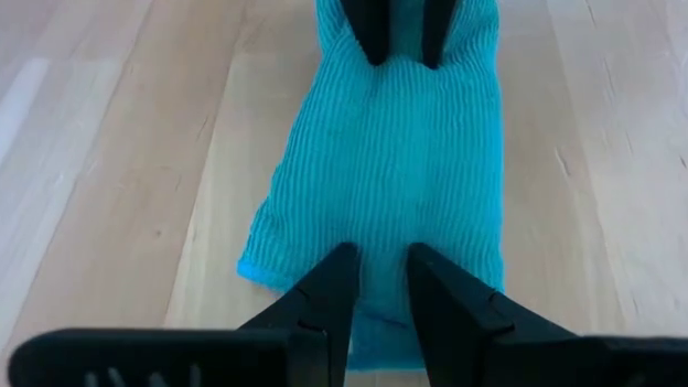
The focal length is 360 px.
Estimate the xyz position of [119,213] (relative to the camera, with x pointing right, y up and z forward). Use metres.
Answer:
(-0.079, -0.007, 0.125)

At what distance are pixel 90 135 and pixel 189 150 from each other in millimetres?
41

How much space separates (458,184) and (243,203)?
0.073m

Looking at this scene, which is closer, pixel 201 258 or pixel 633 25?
pixel 201 258

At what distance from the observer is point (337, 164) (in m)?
0.119

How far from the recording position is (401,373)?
0.101m

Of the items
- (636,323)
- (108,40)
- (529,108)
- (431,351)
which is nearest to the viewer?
(431,351)

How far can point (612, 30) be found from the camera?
15.2 cm

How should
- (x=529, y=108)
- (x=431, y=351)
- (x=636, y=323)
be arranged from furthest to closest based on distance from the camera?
(x=529, y=108), (x=636, y=323), (x=431, y=351)

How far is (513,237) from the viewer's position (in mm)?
116

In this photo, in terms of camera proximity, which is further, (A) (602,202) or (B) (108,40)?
(B) (108,40)

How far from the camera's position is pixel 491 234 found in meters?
0.111

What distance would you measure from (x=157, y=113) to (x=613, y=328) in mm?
175

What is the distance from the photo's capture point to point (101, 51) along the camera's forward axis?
15.7 cm

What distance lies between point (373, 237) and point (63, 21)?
6.90 inches

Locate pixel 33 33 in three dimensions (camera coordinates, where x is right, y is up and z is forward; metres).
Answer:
(-0.140, 0.072, 0.163)

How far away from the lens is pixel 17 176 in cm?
13.3

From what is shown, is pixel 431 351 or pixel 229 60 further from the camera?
pixel 229 60

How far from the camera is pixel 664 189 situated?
121mm

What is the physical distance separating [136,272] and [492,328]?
109 millimetres

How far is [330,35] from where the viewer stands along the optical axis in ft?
0.476

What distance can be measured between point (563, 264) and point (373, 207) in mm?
63

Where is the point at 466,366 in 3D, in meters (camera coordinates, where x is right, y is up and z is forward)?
(0.022, -0.032, 0.064)
